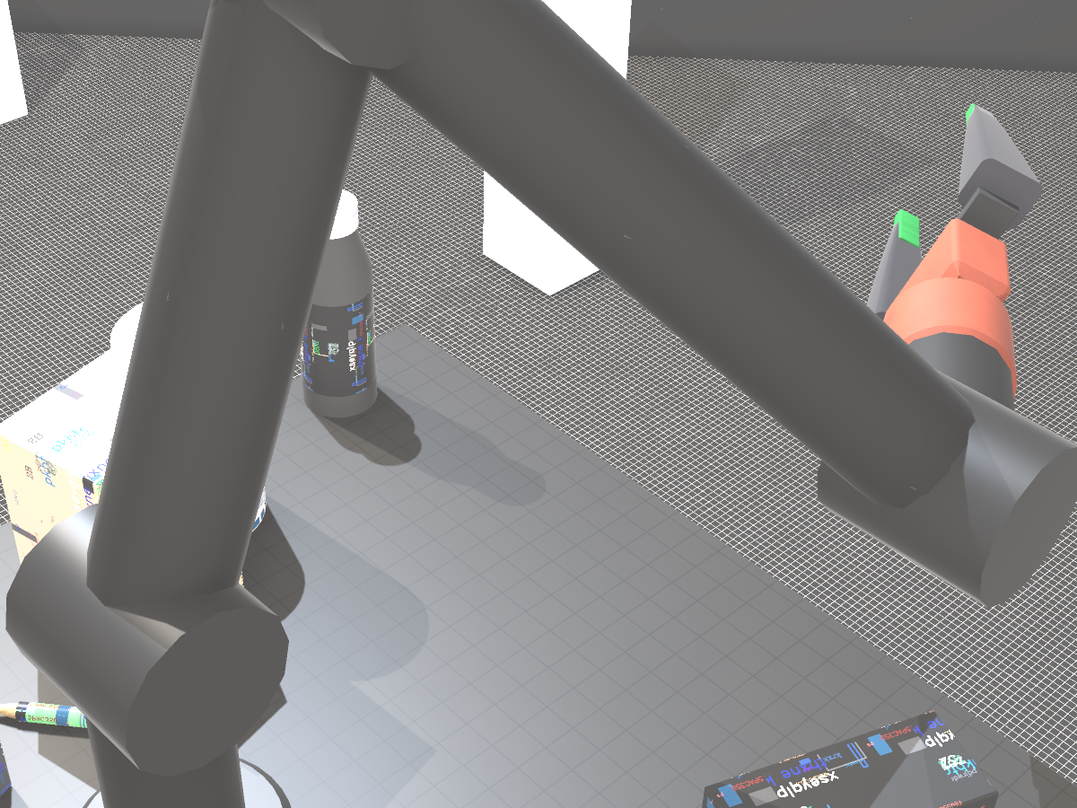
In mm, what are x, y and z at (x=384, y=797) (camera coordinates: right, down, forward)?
(-68, 174, 747)

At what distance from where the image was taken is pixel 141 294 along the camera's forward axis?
8.619ft

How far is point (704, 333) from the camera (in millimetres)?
586

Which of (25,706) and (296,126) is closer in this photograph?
(296,126)

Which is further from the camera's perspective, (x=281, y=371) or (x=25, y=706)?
(x=25, y=706)

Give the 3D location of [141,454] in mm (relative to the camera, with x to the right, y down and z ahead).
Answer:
(-132, 17, 562)

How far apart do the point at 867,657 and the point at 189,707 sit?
0.365m

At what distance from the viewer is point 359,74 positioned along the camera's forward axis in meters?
0.524

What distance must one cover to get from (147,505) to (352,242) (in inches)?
13.86

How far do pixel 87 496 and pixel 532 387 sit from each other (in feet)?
5.787

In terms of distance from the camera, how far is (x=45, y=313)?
8.462 feet

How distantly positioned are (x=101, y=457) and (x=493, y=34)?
0.980ft

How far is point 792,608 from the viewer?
846 millimetres

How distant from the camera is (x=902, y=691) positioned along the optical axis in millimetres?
805

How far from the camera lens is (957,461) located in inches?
24.62

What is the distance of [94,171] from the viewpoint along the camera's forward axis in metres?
2.907

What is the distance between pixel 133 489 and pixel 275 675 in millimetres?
96

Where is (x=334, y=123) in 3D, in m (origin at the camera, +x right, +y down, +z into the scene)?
(-0.064, -0.087, 0.524)

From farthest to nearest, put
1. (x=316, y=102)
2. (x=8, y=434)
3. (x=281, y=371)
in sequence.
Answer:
(x=8, y=434) > (x=281, y=371) > (x=316, y=102)

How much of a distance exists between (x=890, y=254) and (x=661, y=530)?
188 mm

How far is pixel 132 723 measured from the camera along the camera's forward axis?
0.571 metres

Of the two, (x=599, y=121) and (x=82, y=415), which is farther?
(x=82, y=415)

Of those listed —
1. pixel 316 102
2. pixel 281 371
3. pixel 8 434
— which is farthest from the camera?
pixel 8 434
